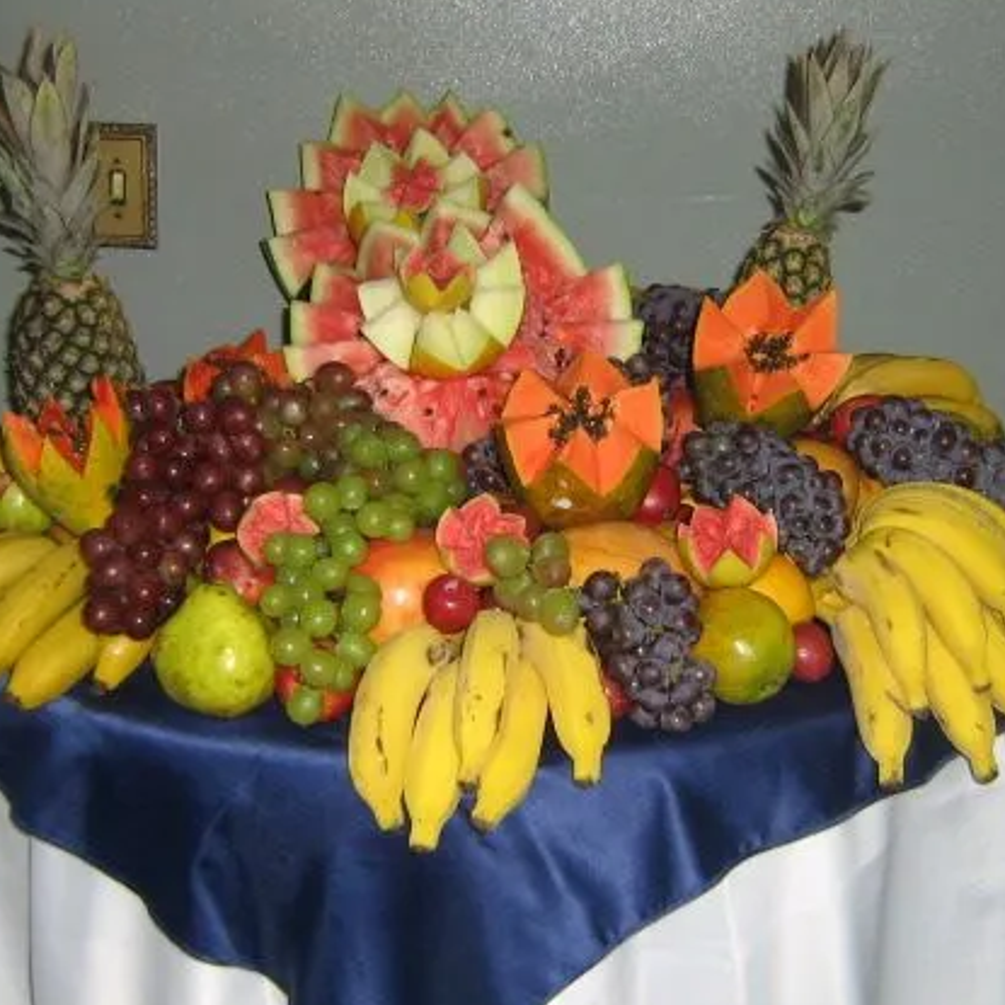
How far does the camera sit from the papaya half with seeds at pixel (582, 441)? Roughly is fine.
The depth is 157 centimetres.
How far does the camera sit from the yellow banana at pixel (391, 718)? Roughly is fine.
The depth is 145 centimetres.
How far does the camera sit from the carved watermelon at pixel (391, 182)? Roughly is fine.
The depth is 188 centimetres.
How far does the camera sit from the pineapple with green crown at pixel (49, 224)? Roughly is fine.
The depth is 185 centimetres.
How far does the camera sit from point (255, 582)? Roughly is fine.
The depth is 154 centimetres.
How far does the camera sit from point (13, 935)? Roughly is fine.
The depth is 166 centimetres.
